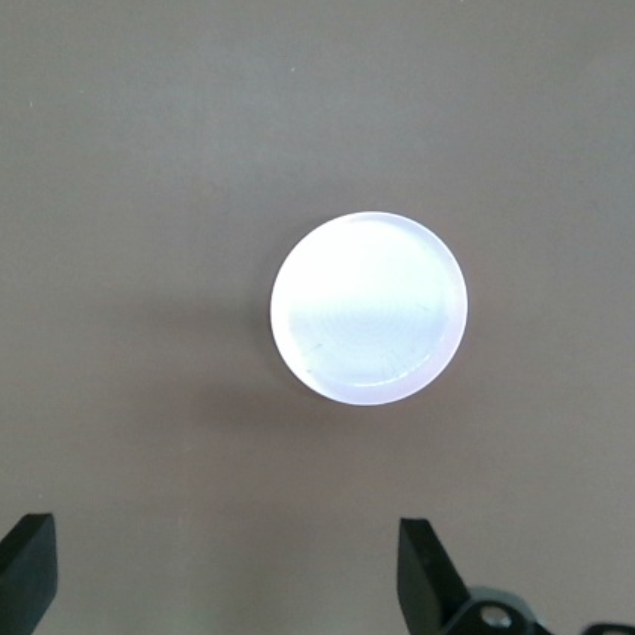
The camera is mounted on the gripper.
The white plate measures 184 mm across.
